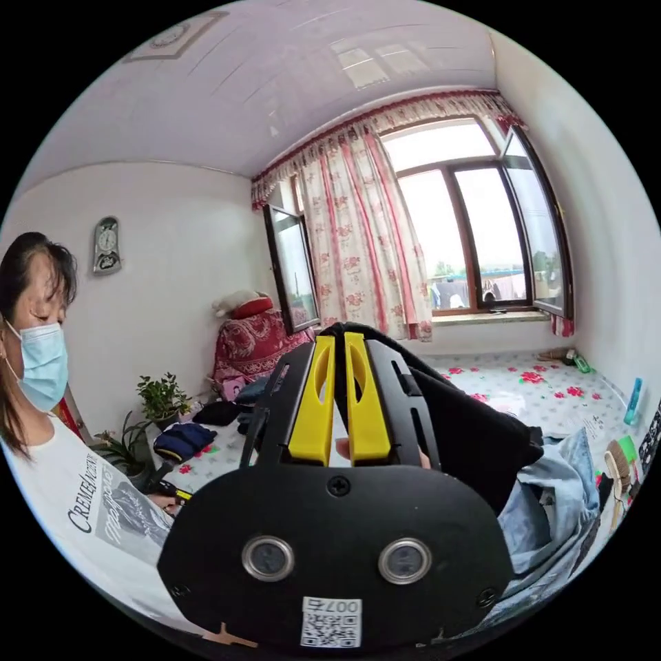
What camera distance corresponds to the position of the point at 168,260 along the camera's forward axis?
4.798 ft

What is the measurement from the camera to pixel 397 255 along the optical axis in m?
1.690

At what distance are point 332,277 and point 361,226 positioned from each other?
63.4 cm

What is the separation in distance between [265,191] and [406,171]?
185.8 cm

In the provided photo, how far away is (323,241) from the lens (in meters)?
2.020

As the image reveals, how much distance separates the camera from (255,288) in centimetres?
233.6

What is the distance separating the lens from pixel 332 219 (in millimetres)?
1903

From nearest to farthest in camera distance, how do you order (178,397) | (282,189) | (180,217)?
(178,397), (180,217), (282,189)

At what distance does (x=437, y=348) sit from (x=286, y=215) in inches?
93.11

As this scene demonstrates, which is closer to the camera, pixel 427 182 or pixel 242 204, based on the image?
pixel 427 182

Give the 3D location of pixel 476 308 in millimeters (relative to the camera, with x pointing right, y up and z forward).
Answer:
(1470, 278, 1606)

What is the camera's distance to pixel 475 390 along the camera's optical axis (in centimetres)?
109.5

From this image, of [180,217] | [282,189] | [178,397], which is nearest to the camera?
[178,397]

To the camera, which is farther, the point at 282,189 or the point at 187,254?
the point at 282,189

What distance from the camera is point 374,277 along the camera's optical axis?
1833mm

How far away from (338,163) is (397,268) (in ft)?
4.734

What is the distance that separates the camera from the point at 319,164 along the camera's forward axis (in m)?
1.795

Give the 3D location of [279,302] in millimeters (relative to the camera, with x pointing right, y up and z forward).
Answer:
(-576, 378, 2085)

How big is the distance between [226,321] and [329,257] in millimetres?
1346

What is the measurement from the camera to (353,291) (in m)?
1.984

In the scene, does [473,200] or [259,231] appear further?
[259,231]

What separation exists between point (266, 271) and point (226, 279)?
0.613m

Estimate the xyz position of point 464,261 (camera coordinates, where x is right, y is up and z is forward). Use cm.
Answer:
(136.2, 75.8, 160.6)
